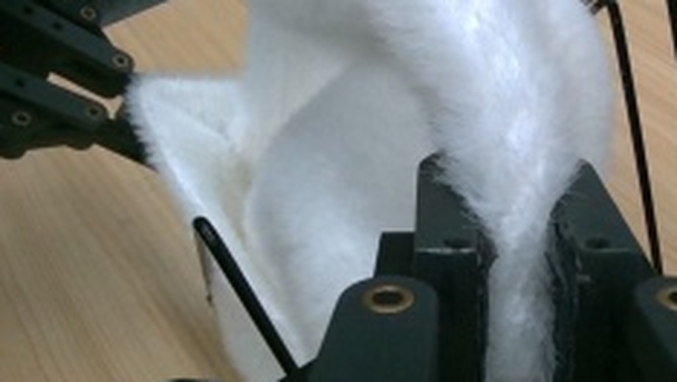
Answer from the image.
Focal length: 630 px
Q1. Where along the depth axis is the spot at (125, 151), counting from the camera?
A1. 240mm

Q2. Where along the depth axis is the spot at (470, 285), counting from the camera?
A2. 79mm

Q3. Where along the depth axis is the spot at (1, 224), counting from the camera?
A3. 378mm

